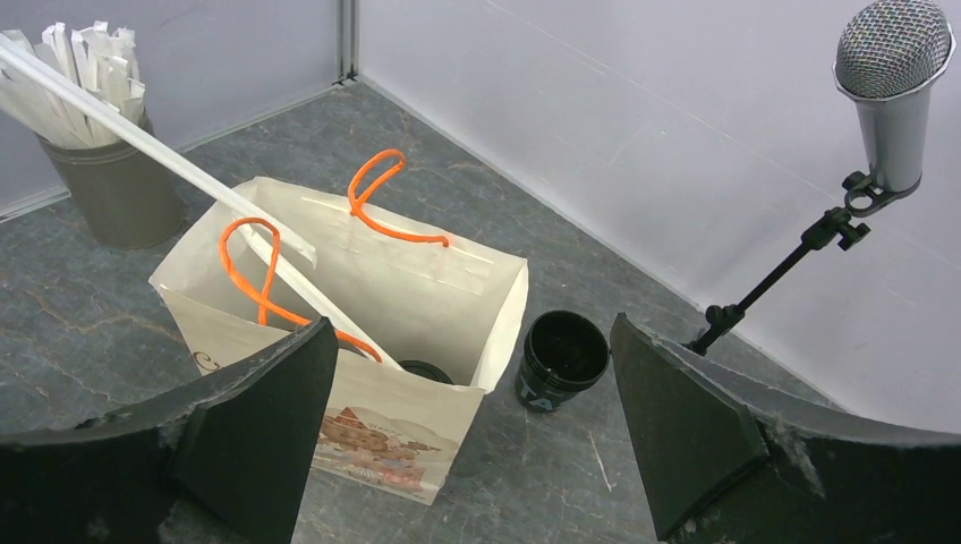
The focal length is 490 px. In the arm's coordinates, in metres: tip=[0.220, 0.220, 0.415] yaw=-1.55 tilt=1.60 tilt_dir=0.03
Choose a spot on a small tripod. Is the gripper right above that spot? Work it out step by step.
Small tripod: at (832, 226)
Spot straight below the gripper: below the picture
Gap right in the picture ≈ 0.338 m
Gap up in the picture ≈ 0.223 m
Picture right, in the arm's axes = (cos(yaw), sin(yaw)) = (cos(-1.55), sin(-1.55)) = (0.021, -1.000)
Picture up, in the arm's axes = (-sin(yaw), cos(yaw)) = (1.000, 0.021)
Move = gap right × picture right + gap up × picture up = 0.338 × (0.021, -1.000) + 0.223 × (1.000, 0.021) = (0.230, -0.333) m
Goal = tip + move = (0.220, 0.220) + (0.230, -0.333) = (0.450, -0.113) m
Distance to move = √(0.230² + (-0.333)²) = 0.405 m
Lined up (within 0.02 m)? 0.405 ≥ 0.02, so no
